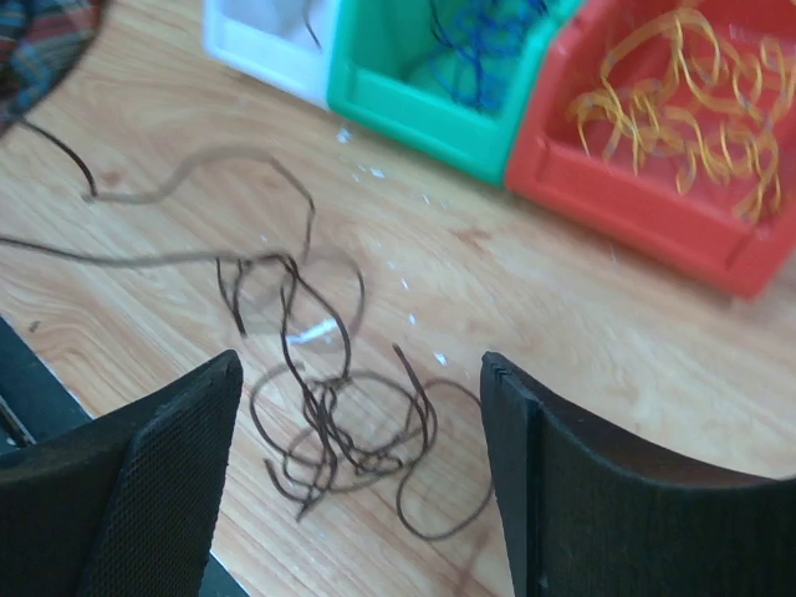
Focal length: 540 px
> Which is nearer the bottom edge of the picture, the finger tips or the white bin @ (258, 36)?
The finger tips are closer to the bottom edge than the white bin @ (258, 36).
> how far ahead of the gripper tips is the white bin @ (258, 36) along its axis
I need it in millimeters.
That'd be 265 mm.
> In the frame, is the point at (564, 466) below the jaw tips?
Yes.
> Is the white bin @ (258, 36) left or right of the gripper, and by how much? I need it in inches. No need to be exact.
My estimate is 3 in left.
